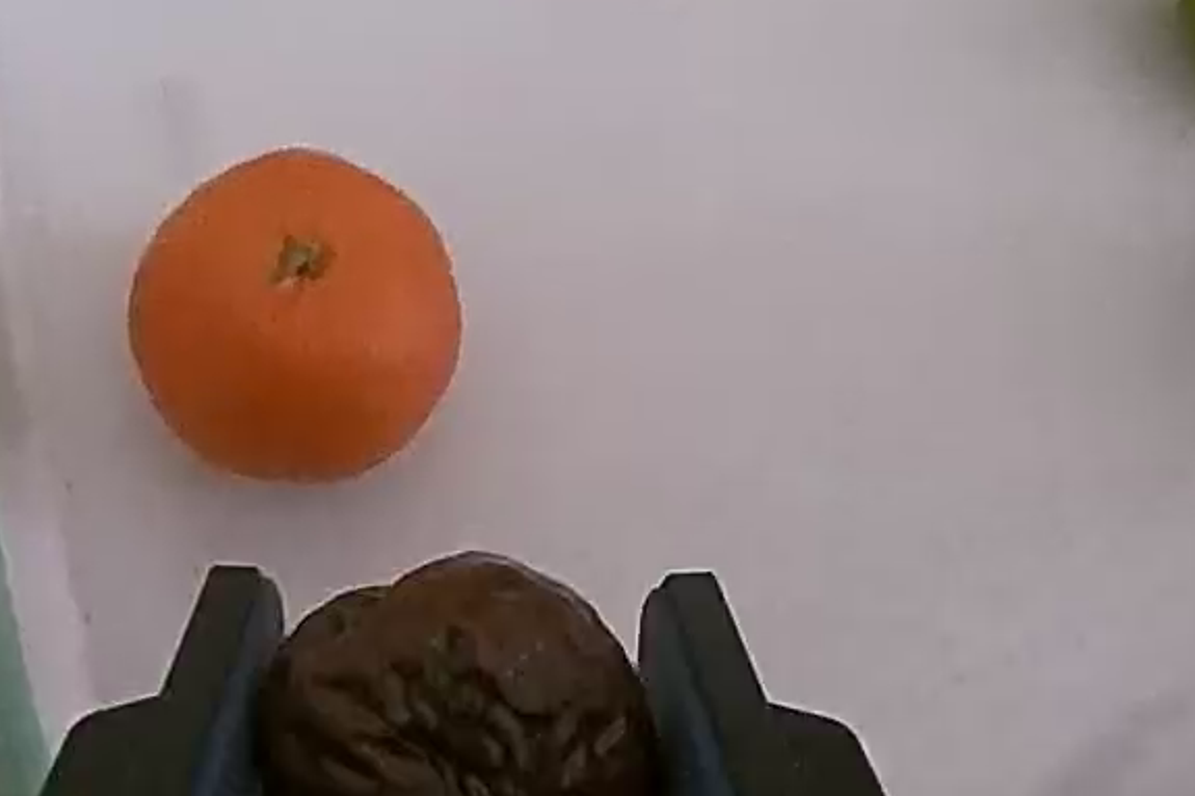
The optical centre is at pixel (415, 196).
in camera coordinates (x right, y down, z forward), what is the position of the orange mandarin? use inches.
[-0.6, 0.2, 5.3]
